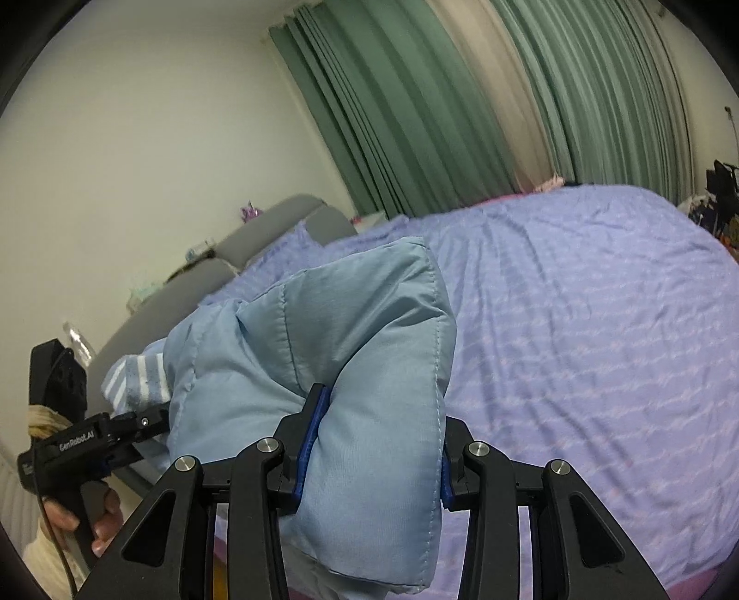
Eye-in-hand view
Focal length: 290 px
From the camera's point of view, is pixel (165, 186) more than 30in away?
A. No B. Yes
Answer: B. Yes
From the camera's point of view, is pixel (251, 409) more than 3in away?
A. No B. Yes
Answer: B. Yes
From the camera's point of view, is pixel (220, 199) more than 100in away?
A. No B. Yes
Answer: A. No
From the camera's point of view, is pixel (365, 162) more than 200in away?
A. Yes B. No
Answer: B. No
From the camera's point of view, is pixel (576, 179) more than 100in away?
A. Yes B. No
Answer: B. No
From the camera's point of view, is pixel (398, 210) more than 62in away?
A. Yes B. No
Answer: A. Yes
